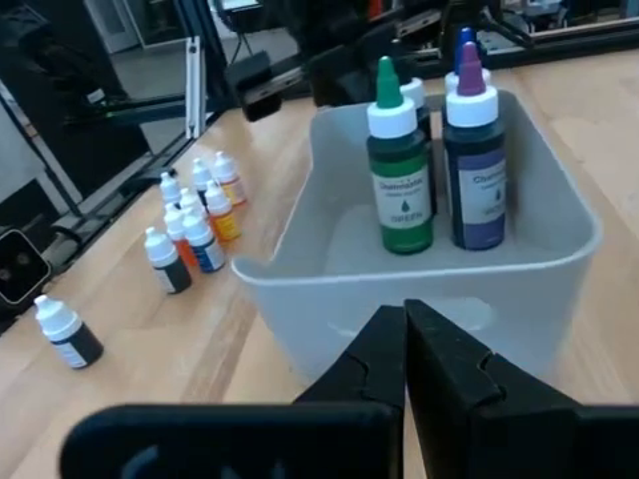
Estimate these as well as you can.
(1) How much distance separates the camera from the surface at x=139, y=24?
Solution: About 492.5 centimeters
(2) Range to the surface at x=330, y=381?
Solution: About 6.6 centimeters
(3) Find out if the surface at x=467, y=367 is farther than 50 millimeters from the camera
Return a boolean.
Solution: True
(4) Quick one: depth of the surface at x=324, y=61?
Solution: About 30.9 centimeters
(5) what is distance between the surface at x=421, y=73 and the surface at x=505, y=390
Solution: About 60.6 centimeters
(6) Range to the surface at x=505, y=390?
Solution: About 6.0 centimeters
